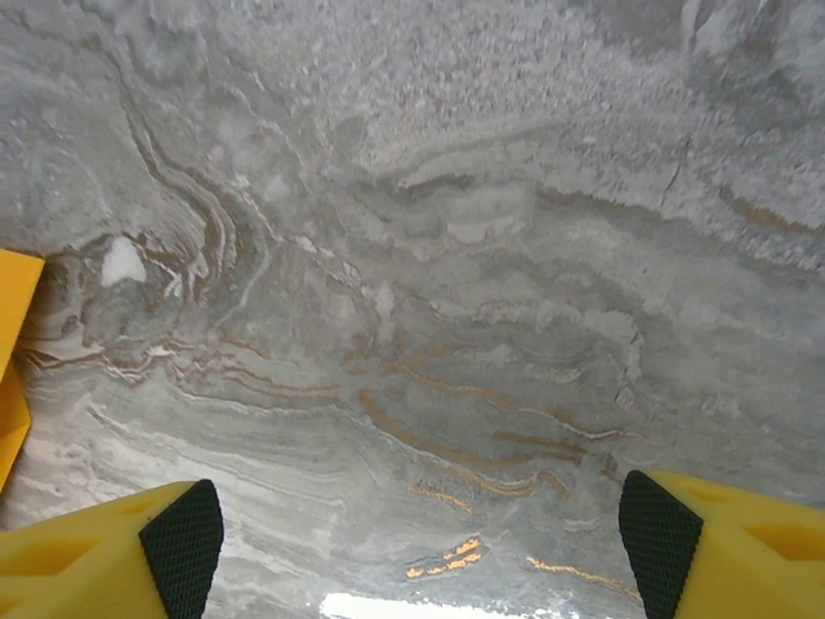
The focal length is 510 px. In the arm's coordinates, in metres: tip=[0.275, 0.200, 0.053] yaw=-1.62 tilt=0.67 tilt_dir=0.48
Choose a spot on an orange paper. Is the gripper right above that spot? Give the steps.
Orange paper: pixel (14, 361)
Spot straight below the gripper: (477, 463)
Offset right in the picture ≈ -0.185 m
Offset up in the picture ≈ 0.030 m
Picture right, in the arm's axes = (cos(yaw), sin(yaw)) = (cos(-1.62), sin(-1.62)) = (-0.049, -0.999)
Picture up, in the arm's axes = (-sin(yaw), cos(yaw)) = (0.999, -0.049)
Move = offset right * picture right + offset up * picture up = -0.185 * (-0.049, -0.999) + 0.030 * (0.999, -0.049) = (0.039, 0.183) m
New position = tip + move = (0.275, 0.200) + (0.039, 0.183) = (0.314, 0.383) m
Distance to move = sqrt(0.039^2 + 0.183^2) = 0.187 m
Lined up (within 0.02 m)? 0.187 >= 0.02, so no
